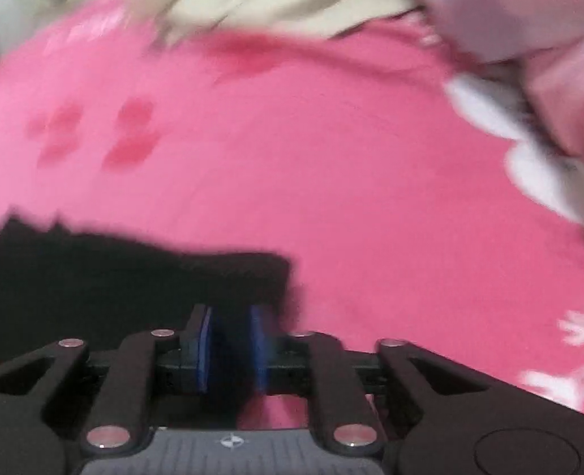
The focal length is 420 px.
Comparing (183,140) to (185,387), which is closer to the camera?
(185,387)

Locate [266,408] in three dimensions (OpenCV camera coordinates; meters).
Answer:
(-0.008, 0.065, 0.151)

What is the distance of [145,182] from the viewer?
0.286 meters

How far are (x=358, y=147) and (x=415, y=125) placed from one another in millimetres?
47

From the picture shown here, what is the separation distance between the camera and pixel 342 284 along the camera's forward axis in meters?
0.205

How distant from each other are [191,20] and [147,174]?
245mm

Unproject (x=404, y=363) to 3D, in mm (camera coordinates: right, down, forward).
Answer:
(23, 26, 82)

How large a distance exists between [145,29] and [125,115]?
23.4 centimetres

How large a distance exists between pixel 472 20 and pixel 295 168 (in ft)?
0.563

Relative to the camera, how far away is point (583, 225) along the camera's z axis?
0.206m

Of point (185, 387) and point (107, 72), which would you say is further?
point (107, 72)

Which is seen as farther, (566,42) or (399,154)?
(399,154)

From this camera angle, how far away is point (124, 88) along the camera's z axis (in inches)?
15.62

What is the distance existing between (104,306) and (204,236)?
0.245ft

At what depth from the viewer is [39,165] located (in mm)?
329

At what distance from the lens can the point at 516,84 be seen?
0.299m

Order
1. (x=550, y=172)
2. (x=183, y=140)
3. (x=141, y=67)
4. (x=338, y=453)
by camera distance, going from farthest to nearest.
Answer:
1. (x=141, y=67)
2. (x=183, y=140)
3. (x=550, y=172)
4. (x=338, y=453)

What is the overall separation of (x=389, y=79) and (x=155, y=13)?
0.297 m

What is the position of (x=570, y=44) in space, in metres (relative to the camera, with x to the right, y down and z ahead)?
(0.159, -0.101, 0.179)

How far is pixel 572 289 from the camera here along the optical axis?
0.591 ft

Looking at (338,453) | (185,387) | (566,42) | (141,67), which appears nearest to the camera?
(338,453)

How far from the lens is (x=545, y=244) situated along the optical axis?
0.203m

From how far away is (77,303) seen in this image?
194 mm
